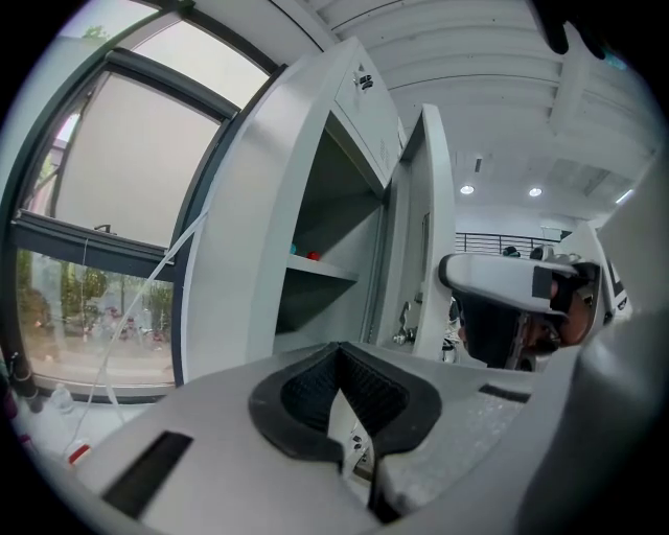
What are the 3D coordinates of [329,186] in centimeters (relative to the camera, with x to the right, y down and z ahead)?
(-1.6, -21.9, 40.5)

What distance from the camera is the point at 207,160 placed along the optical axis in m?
0.532

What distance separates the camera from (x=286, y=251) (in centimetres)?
14.8

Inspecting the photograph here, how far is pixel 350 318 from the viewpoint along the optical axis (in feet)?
1.265

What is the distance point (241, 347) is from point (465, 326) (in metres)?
0.204

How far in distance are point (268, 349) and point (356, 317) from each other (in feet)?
0.879

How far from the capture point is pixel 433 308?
109 millimetres

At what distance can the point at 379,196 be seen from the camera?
1.264 feet

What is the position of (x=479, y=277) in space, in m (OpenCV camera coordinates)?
(0.093, 0.007, 0.081)

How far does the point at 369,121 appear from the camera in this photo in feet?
0.883

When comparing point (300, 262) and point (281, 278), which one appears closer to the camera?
point (281, 278)

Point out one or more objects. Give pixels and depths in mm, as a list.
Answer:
- shelf (318,269): 262 mm

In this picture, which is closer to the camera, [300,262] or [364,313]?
[300,262]

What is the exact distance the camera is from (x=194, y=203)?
0.523 metres

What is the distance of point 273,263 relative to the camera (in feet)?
0.449

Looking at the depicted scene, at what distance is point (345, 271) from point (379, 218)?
16.6cm

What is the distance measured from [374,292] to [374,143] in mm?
340

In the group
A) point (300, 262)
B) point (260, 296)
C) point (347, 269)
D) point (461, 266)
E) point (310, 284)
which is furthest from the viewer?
point (310, 284)
